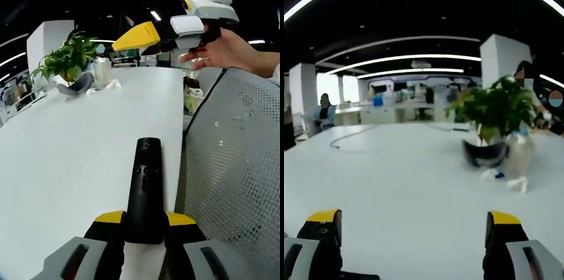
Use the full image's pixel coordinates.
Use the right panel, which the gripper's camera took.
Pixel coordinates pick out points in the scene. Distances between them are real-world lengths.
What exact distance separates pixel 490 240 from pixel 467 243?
190 mm

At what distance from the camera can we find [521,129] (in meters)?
0.411

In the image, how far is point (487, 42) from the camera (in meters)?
2.313

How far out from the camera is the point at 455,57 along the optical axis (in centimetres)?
399.1

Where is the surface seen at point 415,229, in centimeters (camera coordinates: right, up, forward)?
(-1.4, -18.0, 23.9)

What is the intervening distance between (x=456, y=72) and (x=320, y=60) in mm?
4619

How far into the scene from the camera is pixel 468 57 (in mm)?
3956

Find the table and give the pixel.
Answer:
(398, 180)

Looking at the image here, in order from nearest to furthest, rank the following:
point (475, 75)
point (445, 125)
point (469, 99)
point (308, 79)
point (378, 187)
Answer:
1. point (378, 187)
2. point (469, 99)
3. point (445, 125)
4. point (308, 79)
5. point (475, 75)

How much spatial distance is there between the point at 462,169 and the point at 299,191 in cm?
56.5

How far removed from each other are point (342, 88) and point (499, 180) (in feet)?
18.280

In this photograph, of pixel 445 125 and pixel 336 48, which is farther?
pixel 336 48

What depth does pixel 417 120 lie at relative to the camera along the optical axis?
369.2cm

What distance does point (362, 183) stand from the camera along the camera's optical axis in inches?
15.00

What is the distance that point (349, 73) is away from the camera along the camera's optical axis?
14.790 feet

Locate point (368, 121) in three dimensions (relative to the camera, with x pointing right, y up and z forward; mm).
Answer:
(-1149, 388, 2750)

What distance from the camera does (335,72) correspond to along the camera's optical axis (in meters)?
4.039

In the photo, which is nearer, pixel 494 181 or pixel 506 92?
pixel 494 181
